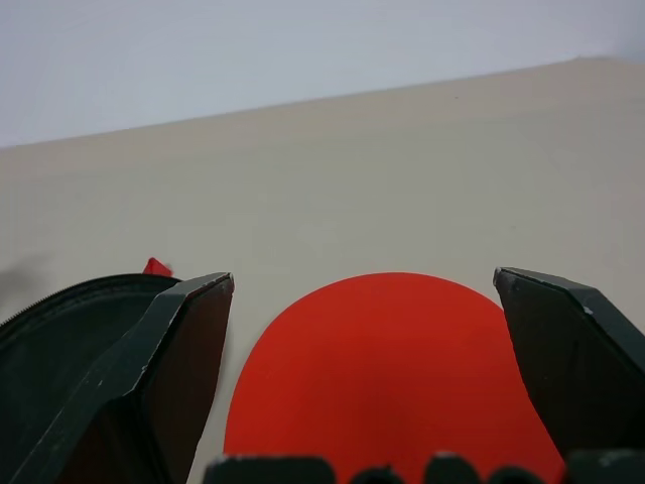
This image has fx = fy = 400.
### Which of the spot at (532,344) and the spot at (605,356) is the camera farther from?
Of the spot at (532,344) and the spot at (605,356), the camera is farther from the spot at (532,344).

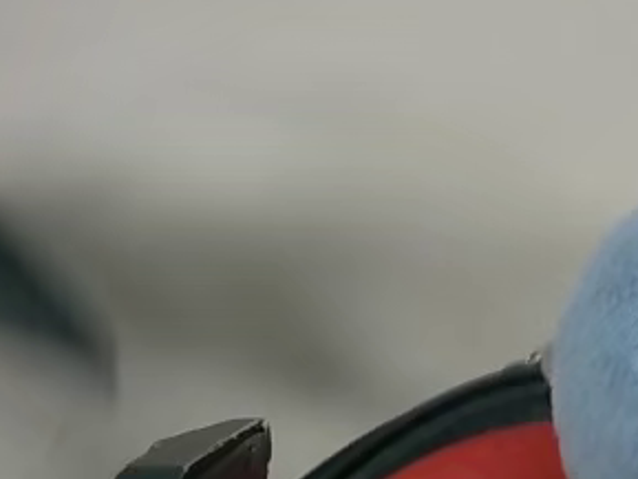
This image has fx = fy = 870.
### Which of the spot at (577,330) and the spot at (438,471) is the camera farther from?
Of the spot at (577,330) and the spot at (438,471), the camera is farther from the spot at (438,471).

